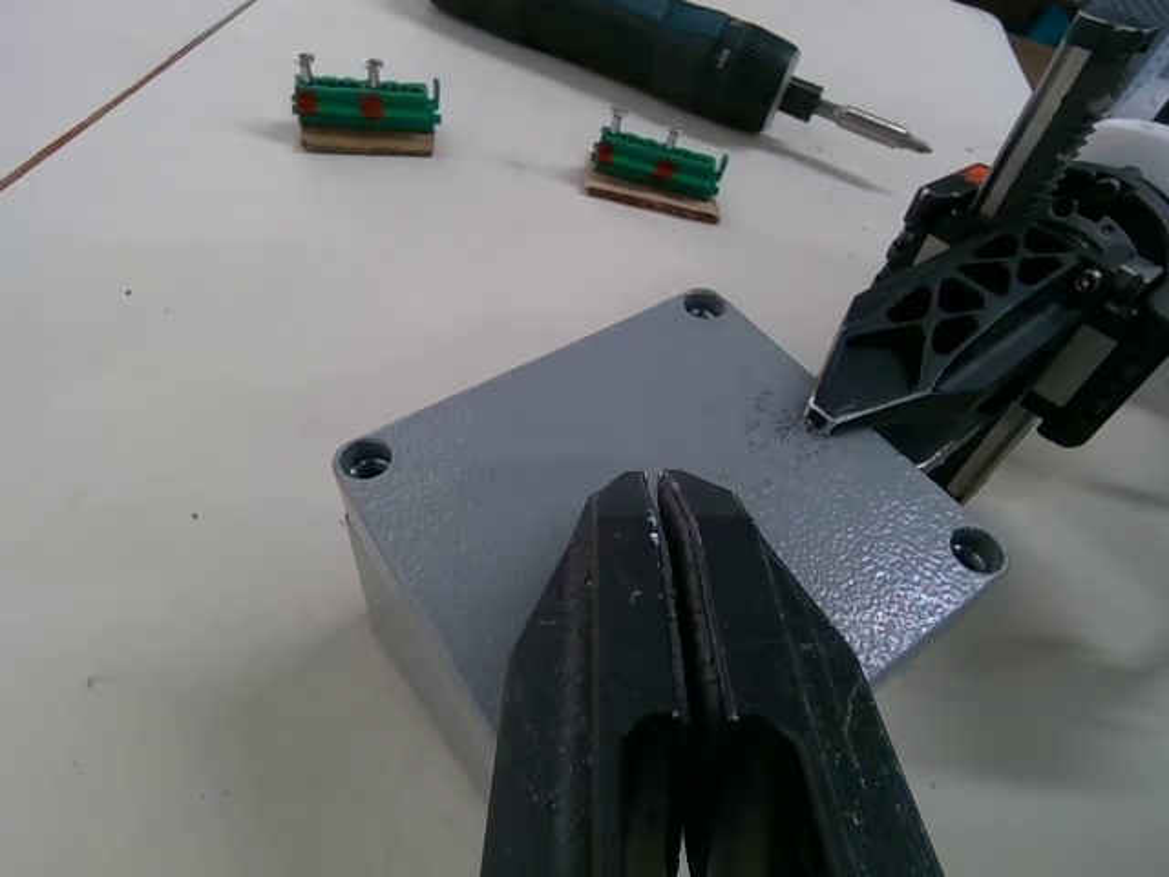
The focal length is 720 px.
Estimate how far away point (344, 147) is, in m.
0.233
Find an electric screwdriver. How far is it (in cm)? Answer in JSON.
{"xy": [700, 59], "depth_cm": 28.5}
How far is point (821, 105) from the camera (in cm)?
29.1
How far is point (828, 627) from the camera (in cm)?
6.8
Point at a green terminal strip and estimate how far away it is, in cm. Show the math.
Position in the image: (627, 156)
Edges: (595, 149), (721, 179)
Size in pixels = sqrt((721 - 595)**2 + (179 - 149)**2) = 130 px
Physical size ~ 4.5 cm
Depth = focal length * physical size / size in pixels = 720 * 4.5 / 130 = 24.9 cm
